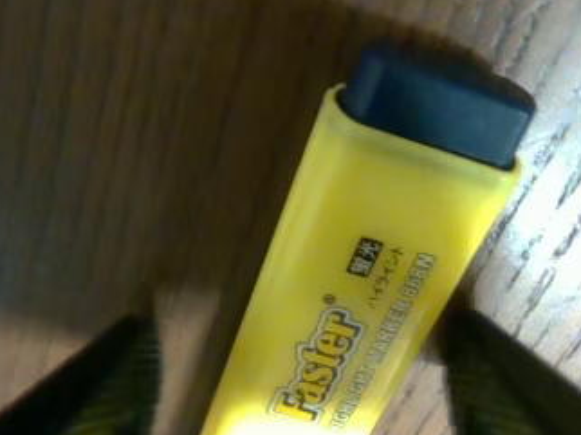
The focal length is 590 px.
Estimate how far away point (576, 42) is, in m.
0.075
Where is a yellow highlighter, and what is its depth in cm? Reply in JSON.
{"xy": [408, 168], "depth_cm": 6.7}
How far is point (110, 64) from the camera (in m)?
0.081
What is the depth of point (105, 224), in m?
0.092
